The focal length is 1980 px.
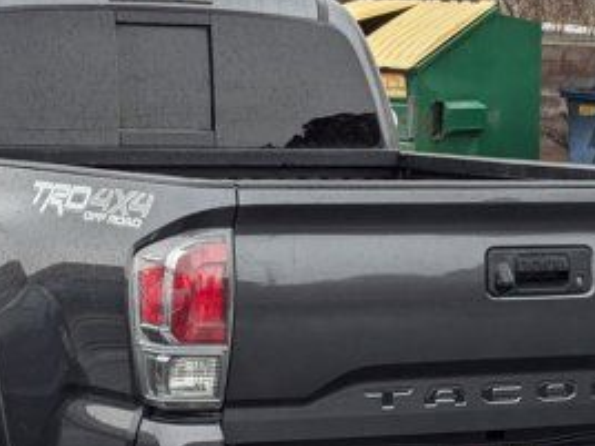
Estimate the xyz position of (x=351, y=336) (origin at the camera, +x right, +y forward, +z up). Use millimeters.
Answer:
(119, 4327, -248)

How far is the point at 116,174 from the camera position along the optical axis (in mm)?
4484

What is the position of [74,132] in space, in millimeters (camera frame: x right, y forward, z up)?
(-659, 5816, 269)

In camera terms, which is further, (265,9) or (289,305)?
(265,9)

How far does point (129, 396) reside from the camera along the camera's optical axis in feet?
14.1

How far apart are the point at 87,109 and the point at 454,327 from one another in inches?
70.5

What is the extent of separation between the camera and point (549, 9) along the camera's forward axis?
25.1 metres

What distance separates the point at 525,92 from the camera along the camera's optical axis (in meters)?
18.5

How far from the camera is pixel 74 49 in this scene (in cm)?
581

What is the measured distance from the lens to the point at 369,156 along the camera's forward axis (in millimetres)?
6393

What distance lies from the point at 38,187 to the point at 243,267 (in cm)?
72

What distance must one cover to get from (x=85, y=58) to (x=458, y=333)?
1851 millimetres

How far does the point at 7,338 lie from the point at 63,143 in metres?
1.25

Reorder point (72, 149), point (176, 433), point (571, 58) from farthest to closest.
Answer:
point (571, 58), point (72, 149), point (176, 433)

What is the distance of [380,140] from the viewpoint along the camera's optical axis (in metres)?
6.45

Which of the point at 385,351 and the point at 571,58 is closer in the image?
the point at 385,351

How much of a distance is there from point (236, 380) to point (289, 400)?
140 mm

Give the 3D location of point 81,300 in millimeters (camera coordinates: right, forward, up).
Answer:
(-488, 4441, -175)

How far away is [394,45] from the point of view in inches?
705

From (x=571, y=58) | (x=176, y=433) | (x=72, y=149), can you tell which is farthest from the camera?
(x=571, y=58)

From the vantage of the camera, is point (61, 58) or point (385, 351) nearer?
point (385, 351)

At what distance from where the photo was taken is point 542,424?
4633mm

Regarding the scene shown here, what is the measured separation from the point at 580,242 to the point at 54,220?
48.2 inches
